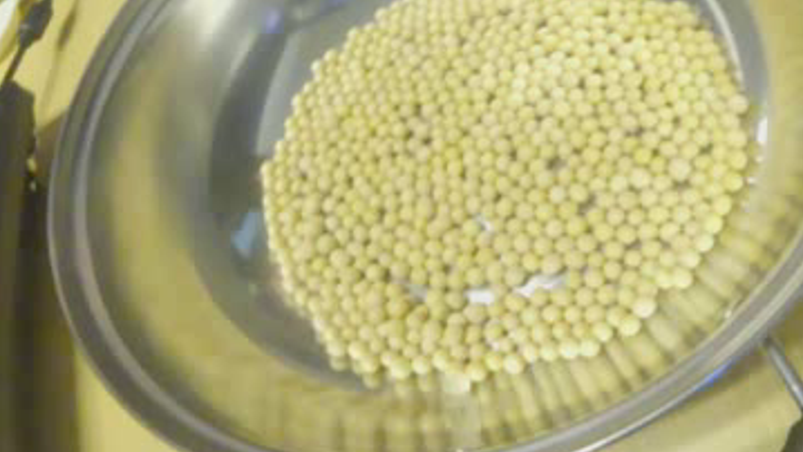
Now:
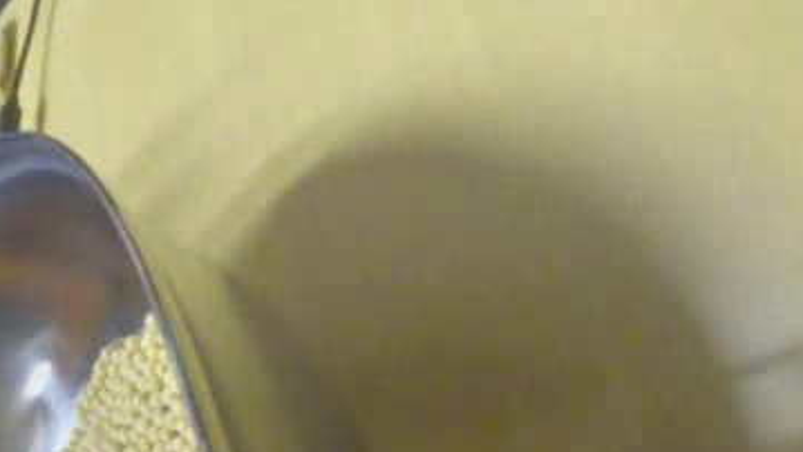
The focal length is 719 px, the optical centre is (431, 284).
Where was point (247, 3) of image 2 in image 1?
out of view
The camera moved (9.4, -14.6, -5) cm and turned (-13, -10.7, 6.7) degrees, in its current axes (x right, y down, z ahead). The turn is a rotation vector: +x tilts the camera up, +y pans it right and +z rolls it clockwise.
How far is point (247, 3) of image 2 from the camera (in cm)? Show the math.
Match in image 1: out of view, so can't triangulate
Depth ≈ 36.6 cm
